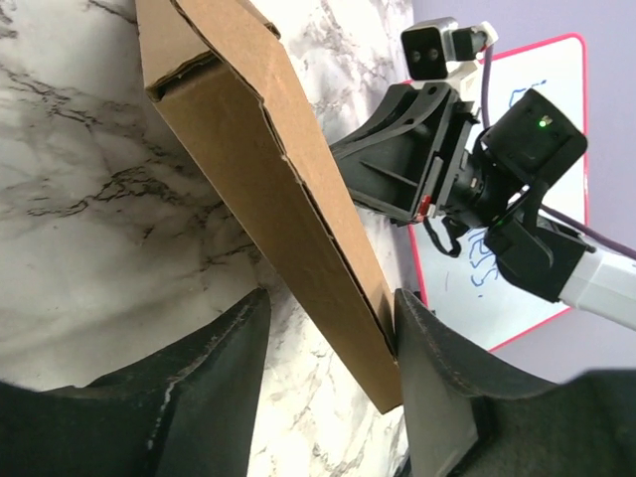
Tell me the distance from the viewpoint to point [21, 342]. roughly 139mm
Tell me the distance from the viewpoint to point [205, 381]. roughly 81mm
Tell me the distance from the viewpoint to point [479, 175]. roughly 348mm
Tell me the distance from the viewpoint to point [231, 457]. roughly 98mm
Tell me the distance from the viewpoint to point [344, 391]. roughly 370mm
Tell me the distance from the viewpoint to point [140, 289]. roughly 181mm
